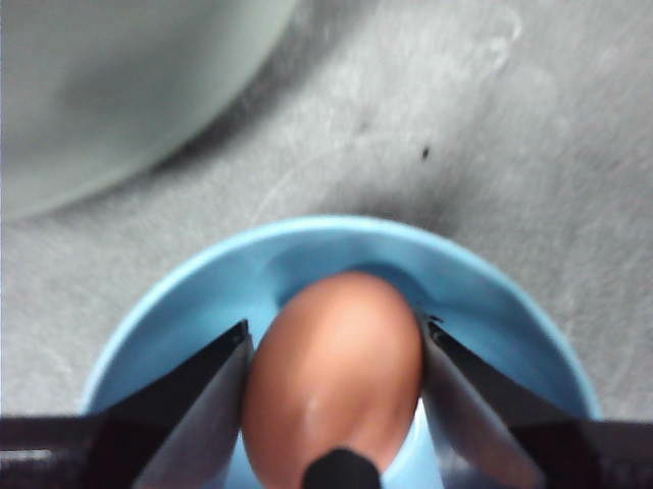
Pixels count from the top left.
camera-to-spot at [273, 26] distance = 13.9 cm
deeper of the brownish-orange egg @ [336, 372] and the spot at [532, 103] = The spot at [532, 103]
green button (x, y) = Not in frame
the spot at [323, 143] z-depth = 16.7 cm
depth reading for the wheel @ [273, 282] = Can't see any wheel
